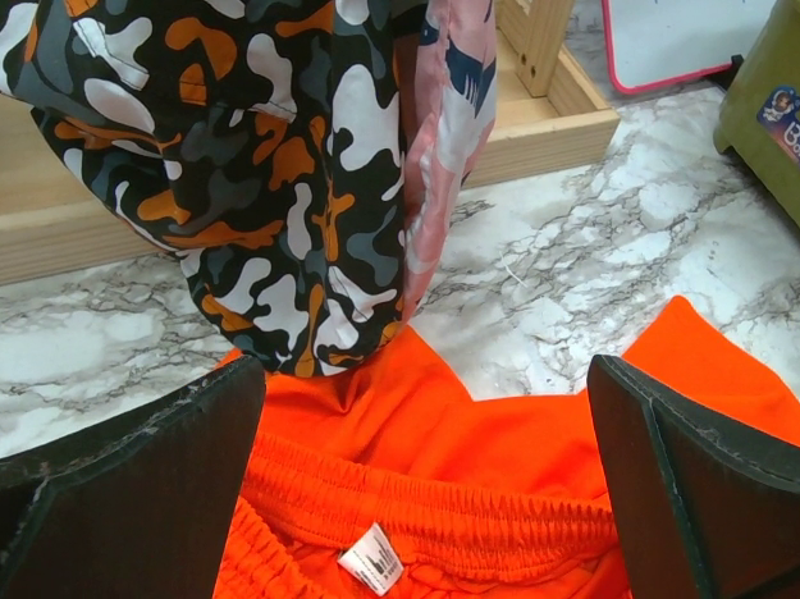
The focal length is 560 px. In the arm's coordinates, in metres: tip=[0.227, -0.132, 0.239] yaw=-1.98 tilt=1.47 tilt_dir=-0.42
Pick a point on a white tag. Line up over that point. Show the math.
White tag: pixel (369, 561)
Where the gripper would land: (397, 526)
Offset right in the picture: about -0.014 m
Offset up in the picture: about -0.016 m
Picture right, in the arm's axes = (cos(yaw), sin(yaw)) = (cos(-1.98), sin(-1.98)) = (-0.398, -0.917)
Picture up, in the arm's axes = (-sin(yaw), cos(yaw)) = (0.917, -0.398)
Move = offset right * picture right + offset up * picture up = -0.014 * (-0.398, -0.917) + (-0.016) * (0.917, -0.398) = (-0.009, 0.019) m
Target = tip + move = (0.227, -0.132) + (-0.009, 0.019) = (0.218, -0.113) m
Length of the move = sqrt((-0.009)^2 + 0.019^2) = 0.021 m
Already lined up (within 0.02 m)? 0.021 >= 0.02, so no
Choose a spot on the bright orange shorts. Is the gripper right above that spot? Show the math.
Bright orange shorts: pixel (467, 484)
Where the gripper would land: (397, 526)
Offset right in the picture: about 0.041 m
Offset up in the picture: about 0.026 m
Picture right, in the arm's axes = (cos(yaw), sin(yaw)) = (cos(-1.98), sin(-1.98)) = (-0.398, -0.917)
Picture up, in the arm's axes = (-sin(yaw), cos(yaw)) = (0.917, -0.398)
Move = offset right * picture right + offset up * picture up = 0.041 * (-0.398, -0.917) + 0.026 * (0.917, -0.398) = (0.008, -0.048) m
Target = tip + move = (0.227, -0.132) + (0.008, -0.048) = (0.235, -0.180) m
Length of the move = sqrt(0.008^2 + (-0.048)^2) = 0.049 m
Lined up (within 0.02 m)? 0.049 >= 0.02, so no
